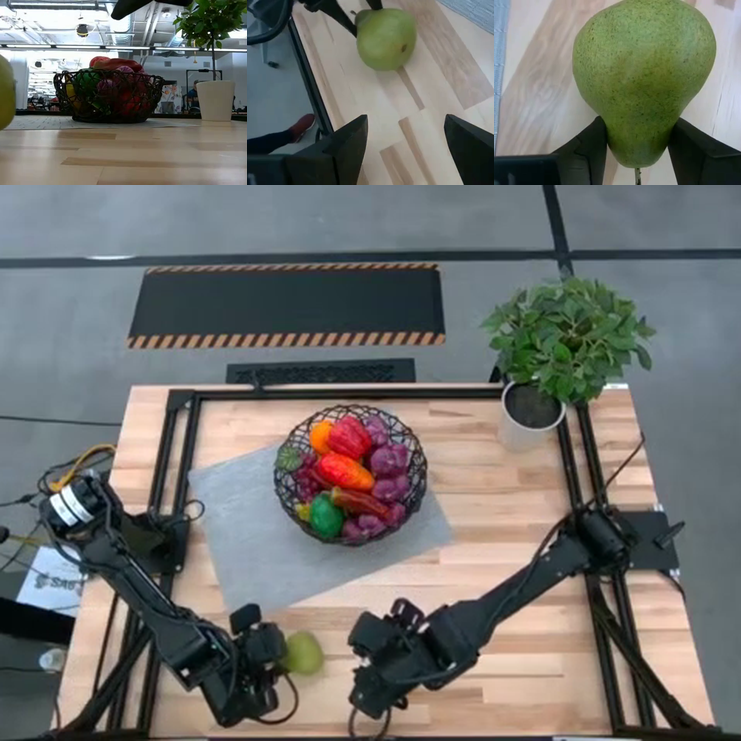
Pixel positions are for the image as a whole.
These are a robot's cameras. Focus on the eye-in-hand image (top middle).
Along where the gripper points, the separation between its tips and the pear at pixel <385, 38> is 4.2 inches.
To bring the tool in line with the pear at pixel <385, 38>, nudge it left.
